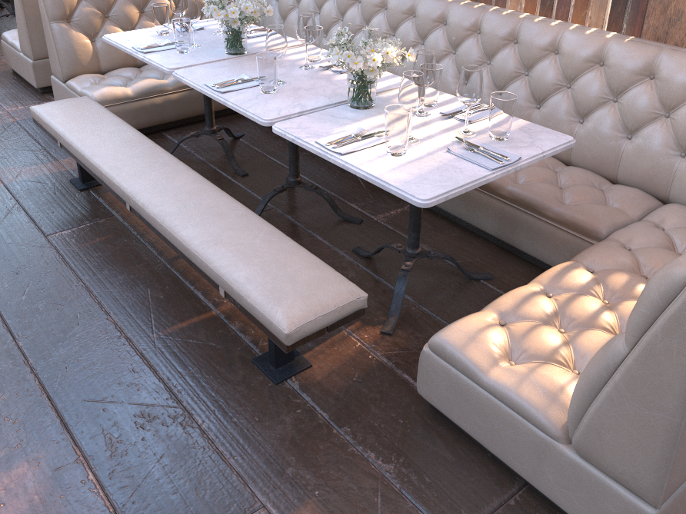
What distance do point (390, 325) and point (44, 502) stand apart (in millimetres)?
1244

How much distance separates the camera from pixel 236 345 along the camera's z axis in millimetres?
2465

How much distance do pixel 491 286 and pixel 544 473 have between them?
3.46ft

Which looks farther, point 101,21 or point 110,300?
point 101,21

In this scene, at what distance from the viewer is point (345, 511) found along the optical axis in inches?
74.6

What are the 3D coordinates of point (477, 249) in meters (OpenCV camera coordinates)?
(0.60, -0.04, 3.04)

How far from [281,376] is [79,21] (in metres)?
2.90

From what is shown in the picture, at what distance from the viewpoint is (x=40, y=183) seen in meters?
3.54

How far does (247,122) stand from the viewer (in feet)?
14.1

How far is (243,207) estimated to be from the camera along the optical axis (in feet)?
8.23

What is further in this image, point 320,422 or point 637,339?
point 320,422

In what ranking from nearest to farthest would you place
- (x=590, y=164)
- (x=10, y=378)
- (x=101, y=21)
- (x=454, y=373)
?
(x=454, y=373)
(x=10, y=378)
(x=590, y=164)
(x=101, y=21)

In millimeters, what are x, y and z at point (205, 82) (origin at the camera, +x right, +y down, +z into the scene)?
(-592, -751, 2882)

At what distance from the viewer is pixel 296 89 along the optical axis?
282 centimetres

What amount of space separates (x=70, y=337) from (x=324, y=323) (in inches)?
41.3

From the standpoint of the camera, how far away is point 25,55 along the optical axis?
184 inches

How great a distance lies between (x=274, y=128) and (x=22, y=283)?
1.23 meters

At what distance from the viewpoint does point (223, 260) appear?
2206 mm

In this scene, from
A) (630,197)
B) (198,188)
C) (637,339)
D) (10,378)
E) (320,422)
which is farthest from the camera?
(630,197)

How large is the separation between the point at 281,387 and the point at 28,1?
11.6 feet

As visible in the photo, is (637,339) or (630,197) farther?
(630,197)

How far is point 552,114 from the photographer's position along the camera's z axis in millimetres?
3124

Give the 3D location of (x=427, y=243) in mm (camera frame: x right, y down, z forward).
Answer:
(384, -63, 3078)
